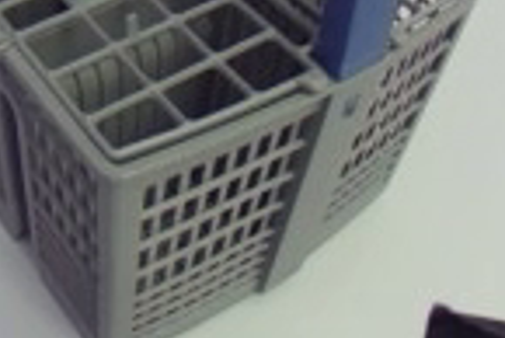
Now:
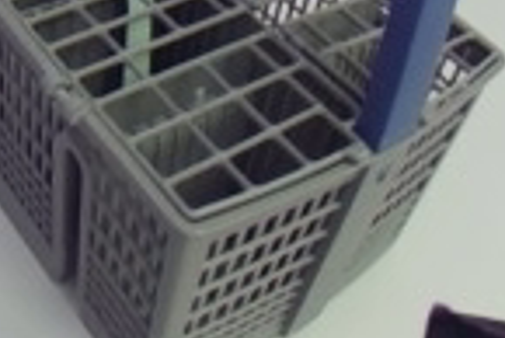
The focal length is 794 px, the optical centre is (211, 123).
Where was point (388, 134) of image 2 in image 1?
[350, 57]
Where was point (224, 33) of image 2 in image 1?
out of view
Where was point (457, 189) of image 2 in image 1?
[456, 127]
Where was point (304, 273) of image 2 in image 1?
[274, 222]
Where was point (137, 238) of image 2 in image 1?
[73, 186]
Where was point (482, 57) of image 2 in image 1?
out of view
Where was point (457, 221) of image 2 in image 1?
[457, 161]
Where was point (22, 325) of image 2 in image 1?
out of view
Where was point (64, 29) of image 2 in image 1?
out of view
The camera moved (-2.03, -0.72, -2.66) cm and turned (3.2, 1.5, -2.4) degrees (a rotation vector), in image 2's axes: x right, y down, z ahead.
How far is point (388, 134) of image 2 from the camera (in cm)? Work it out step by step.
Same point in image 1: (350, 57)
Lens distortion: small
Without the rotation = (350, 57) rotated by (-3.2, -1.5, 2.4) degrees = (330, 107)
Shift in x = 330 - 388 = -58 px
Pixels from centre = 330 - 211 = 119 px
Depth = (focal length · move right - pixels from centre · move ahead) / shift = (794 · (-2.03) - 119 · (-2.66)) / (-58) = (-1611.82 - (-316.54)) / (-58) = -1295.28 / (-58) = 22.3 cm
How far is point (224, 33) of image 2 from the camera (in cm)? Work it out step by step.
Same point in image 1: out of view, so can't triangulate
Estimated depth ≈ 26.0 cm
